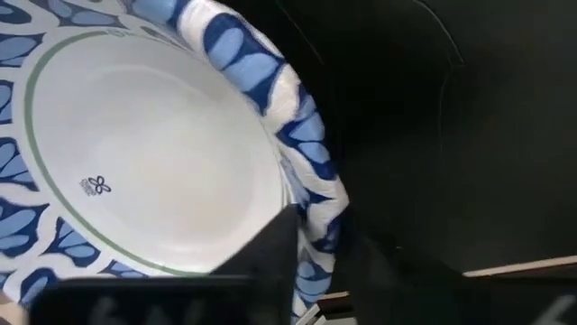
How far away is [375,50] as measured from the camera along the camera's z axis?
3.98 inches

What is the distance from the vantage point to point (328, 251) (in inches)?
3.70

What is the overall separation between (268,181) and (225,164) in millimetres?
22

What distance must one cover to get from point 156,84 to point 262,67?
0.073m

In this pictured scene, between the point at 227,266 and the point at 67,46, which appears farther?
the point at 67,46

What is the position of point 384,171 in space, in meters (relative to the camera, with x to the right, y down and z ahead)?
(0.040, 0.003, 0.126)

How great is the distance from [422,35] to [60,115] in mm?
158

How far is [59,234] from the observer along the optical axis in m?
0.147

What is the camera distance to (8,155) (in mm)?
133

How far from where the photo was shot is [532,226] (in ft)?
0.417

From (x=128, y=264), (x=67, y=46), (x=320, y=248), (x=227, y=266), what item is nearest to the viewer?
(x=227, y=266)

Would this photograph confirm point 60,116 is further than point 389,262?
Yes

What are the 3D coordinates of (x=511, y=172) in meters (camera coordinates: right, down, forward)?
(0.088, 0.003, 0.116)

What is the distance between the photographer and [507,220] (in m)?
0.128

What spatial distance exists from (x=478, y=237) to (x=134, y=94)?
0.171 meters

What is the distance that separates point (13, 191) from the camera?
137 millimetres

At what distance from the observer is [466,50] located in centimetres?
9.6

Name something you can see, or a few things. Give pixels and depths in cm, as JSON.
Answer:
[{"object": "white blue-rimmed bowl", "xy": [154, 171], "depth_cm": 14.7}]
